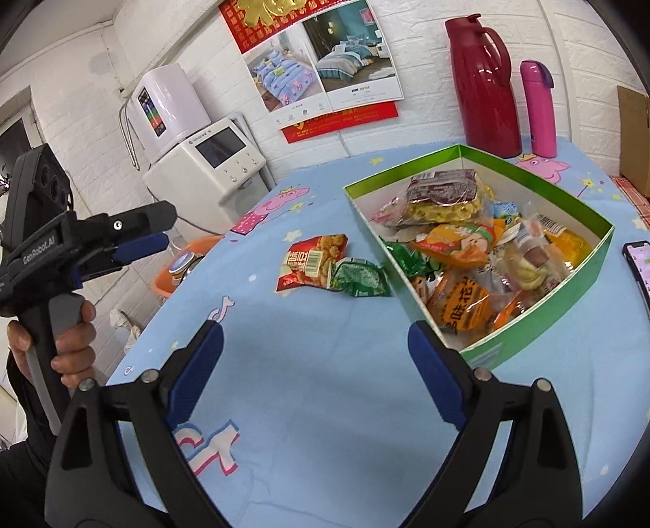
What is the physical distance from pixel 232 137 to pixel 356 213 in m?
0.616

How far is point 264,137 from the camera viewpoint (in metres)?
0.756

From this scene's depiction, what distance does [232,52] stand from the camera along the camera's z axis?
0.557 metres

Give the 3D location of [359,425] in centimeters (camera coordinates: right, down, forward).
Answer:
(3.6, 13.4, 16.1)

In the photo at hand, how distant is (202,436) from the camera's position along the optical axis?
0.633 feet

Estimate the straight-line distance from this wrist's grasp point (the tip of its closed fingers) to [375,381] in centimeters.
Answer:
10.4

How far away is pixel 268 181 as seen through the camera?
0.876m

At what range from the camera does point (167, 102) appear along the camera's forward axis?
56.0cm

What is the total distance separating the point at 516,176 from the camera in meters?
0.219

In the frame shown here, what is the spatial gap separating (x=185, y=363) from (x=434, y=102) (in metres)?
0.657

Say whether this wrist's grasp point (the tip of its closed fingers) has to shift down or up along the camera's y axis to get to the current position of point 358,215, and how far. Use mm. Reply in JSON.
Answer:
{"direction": "up", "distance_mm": 83}

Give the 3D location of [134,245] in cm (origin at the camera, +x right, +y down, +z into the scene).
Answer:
(-16.1, -0.9, 18.3)

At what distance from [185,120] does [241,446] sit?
81.1cm

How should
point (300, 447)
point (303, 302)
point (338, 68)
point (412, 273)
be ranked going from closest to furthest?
point (300, 447) < point (412, 273) < point (303, 302) < point (338, 68)

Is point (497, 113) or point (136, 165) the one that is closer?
point (497, 113)

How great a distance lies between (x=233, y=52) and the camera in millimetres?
555

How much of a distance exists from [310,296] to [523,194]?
30.2 cm

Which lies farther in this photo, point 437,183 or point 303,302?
point 303,302

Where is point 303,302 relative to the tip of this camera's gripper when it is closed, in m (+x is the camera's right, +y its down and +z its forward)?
(-0.013, 0.021, 0.171)

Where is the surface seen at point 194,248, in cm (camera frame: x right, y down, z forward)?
(-43.1, -2.4, 83.4)

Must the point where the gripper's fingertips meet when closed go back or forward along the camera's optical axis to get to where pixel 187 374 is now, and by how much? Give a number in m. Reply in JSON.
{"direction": "back", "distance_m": 0.059}

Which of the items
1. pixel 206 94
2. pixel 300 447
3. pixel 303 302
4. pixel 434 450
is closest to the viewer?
pixel 434 450

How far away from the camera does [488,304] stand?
0.146 meters

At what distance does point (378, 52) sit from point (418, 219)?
0.471 metres

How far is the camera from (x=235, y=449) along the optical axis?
17.3 cm

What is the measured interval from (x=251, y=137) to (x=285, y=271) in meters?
0.639

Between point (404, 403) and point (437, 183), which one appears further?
point (437, 183)
